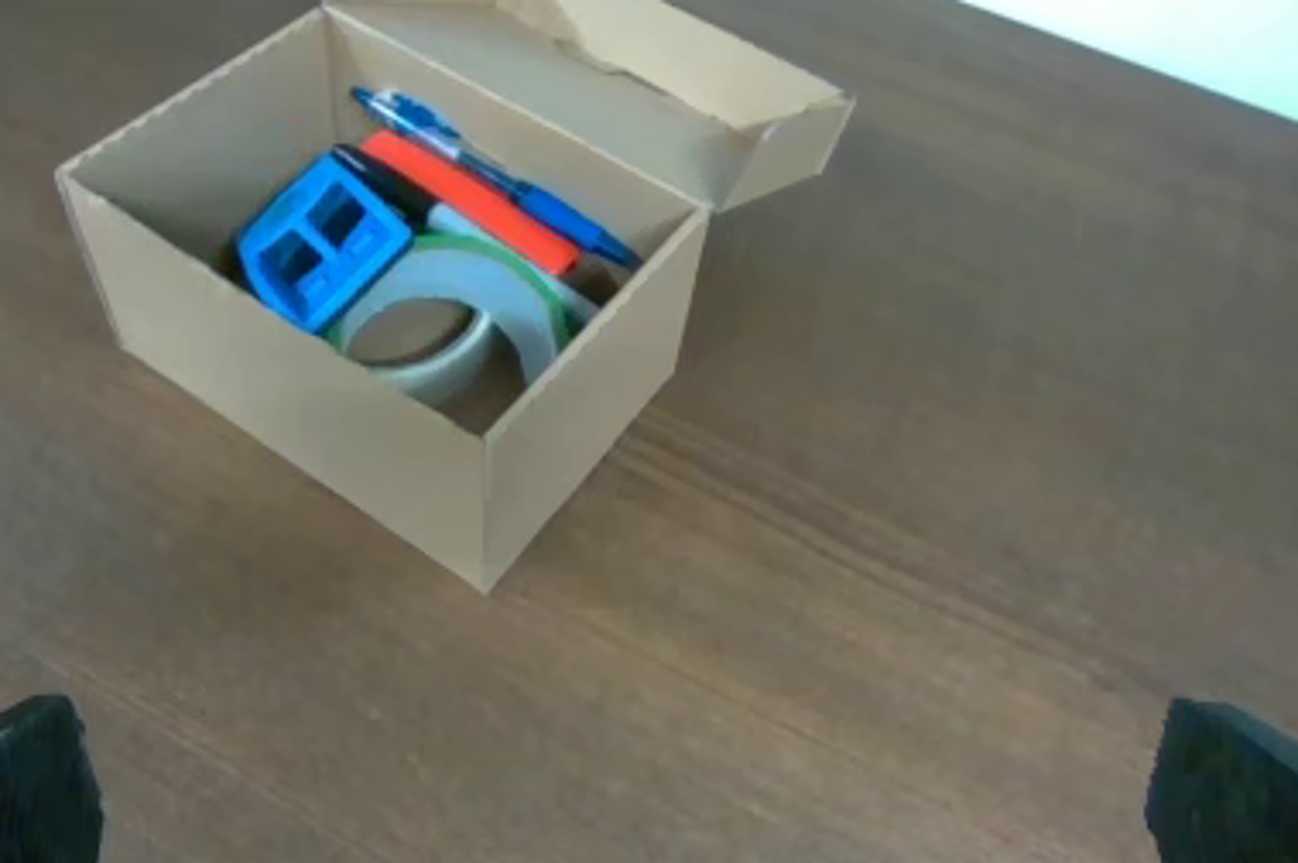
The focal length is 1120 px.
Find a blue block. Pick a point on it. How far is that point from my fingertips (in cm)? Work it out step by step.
Where the fingertips would meet: pixel (631, 753), depth ≈ 9.5 cm
Blue block: pixel (327, 234), depth ≈ 40.1 cm
Ahead = object depth − fingertip depth = 40.1 − 9.5 = 30.6 cm
Right of the fingertips ≈ -11.1 cm
Down from the fingertips ≈ -7.5 cm
Distance = √(ahead² + right² + down²) = √(30.6² + (-11.1)² + (-7.5)²) = 33.4 cm
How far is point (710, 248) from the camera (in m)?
0.542
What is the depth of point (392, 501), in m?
0.404
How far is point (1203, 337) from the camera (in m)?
0.541
